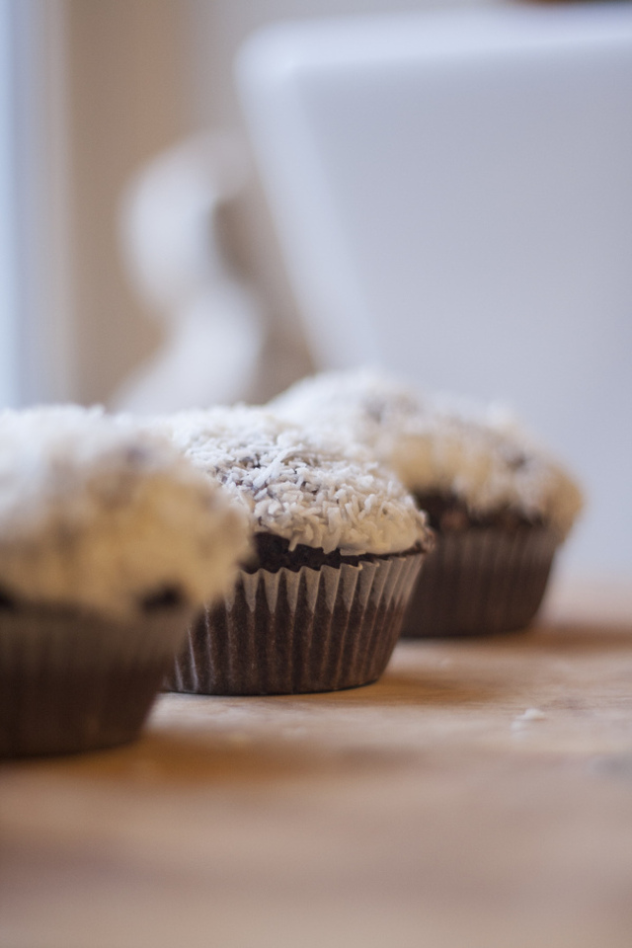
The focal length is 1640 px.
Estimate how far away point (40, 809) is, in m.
0.305
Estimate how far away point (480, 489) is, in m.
0.466
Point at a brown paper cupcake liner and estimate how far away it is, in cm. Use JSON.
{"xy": [298, 630], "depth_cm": 38.5}
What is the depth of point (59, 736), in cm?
32.9
